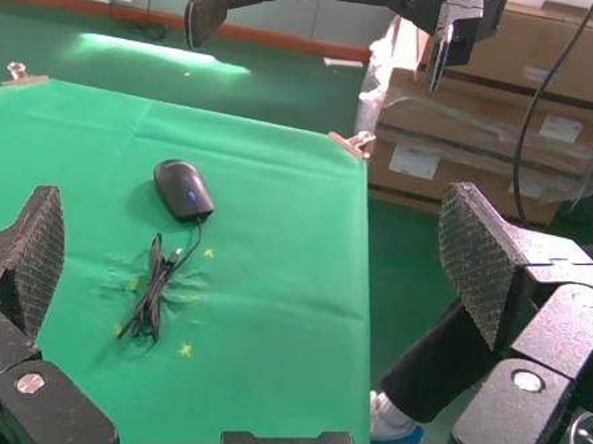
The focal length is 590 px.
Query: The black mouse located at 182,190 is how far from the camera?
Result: Roughly 72.7 centimeters.
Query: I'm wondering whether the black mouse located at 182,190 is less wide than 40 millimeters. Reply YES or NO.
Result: NO
